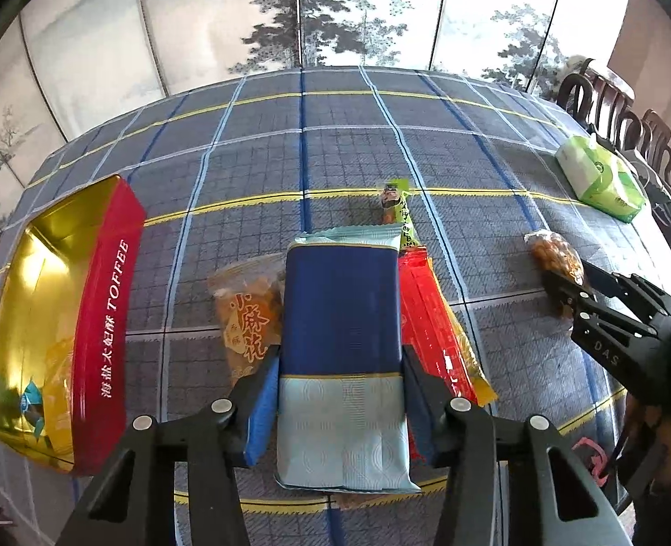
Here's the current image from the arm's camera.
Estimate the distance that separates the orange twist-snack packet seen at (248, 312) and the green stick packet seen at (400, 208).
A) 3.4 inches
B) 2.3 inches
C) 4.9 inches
C) 4.9 inches
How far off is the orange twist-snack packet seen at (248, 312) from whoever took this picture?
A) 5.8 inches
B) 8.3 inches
A) 5.8 inches
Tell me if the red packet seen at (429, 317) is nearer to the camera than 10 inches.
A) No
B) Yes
B) Yes
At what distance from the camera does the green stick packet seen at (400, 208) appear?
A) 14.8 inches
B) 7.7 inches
B) 7.7 inches
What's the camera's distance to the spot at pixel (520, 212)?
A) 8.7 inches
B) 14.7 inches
A) 8.7 inches
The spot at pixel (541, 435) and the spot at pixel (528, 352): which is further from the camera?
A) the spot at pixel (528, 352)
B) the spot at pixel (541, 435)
A) the spot at pixel (528, 352)
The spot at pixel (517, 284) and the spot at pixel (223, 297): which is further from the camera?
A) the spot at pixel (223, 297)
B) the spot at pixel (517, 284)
B) the spot at pixel (517, 284)
